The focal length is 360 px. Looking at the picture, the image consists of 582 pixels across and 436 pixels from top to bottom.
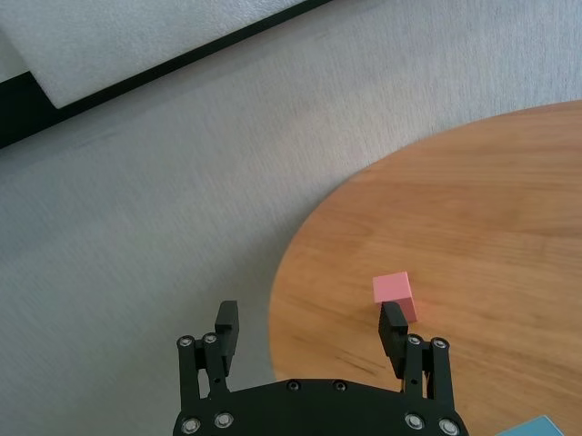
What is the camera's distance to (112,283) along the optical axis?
503mm

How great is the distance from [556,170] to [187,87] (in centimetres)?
43.9

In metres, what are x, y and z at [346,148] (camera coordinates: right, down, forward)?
(0.091, -0.113, 0.548)

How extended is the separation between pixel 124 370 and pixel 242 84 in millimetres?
471

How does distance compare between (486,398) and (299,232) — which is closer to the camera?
(486,398)

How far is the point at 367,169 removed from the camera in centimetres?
56.2

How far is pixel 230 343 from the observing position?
154 mm

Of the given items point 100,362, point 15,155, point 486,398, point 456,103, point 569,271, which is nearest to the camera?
point 486,398

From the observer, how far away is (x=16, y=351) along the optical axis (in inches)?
19.32

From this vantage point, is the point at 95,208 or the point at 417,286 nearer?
the point at 417,286

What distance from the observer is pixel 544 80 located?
626 millimetres

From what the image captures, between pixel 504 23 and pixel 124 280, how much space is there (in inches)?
27.52

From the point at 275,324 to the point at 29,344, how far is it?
37.9 centimetres

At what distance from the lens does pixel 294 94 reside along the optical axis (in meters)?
0.488

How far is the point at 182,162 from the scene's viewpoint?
18.61 inches

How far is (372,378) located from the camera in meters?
0.274

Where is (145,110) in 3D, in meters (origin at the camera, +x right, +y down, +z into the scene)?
(-0.172, -0.136, 0.433)

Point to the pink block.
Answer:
(394, 295)
